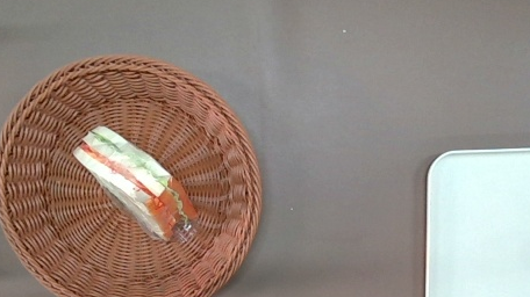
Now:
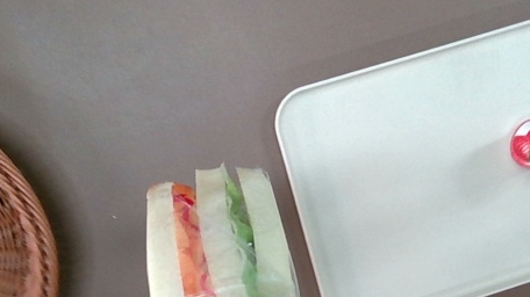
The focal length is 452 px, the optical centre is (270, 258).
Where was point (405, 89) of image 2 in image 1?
[524, 171]
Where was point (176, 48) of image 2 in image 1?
[374, 101]
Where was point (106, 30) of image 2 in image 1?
[330, 78]
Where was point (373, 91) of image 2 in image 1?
[502, 166]
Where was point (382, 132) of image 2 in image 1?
[501, 197]
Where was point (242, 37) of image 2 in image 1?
[421, 106]
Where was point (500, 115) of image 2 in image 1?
out of view
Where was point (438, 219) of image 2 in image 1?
[525, 273]
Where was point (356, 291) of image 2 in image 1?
out of view
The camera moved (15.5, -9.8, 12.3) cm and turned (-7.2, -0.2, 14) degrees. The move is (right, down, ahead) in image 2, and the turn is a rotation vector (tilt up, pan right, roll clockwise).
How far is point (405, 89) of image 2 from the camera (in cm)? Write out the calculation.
Match in image 1: (524, 171)
Lens distortion: small
Without the rotation = (524, 171) rotated by (7.2, 0.2, -14) degrees = (500, 48)
Parallax in x = 500 − 405 = 95 px
Pixels from centre = 500 − 270 = 230 px
Depth = (focal length × move right − pixels from centre × move ahead) ÷ parallax = (452 × 15.5 − 230 × 12.3) ÷ 95 = (7006 − 2829) ÷ 95 = 4177 ÷ 95 = 44.0 cm
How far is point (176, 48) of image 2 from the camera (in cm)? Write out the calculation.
Match in image 1: (374, 101)
Lens distortion: small
Without the rotation = (374, 101) rotated by (7.2, 0.2, -14) degrees = (331, 12)
Parallax in x = 331 − 176 = 155 px
Pixels from centre = 331 − 270 = 61 px
Depth = (focal length × move right − pixels from centre × move ahead) ÷ parallax = (452 × 15.5 − 61 × 12.3) ÷ 155 = (7006 − 750.3) ÷ 155 = 6255.7 ÷ 155 = 40.4 cm
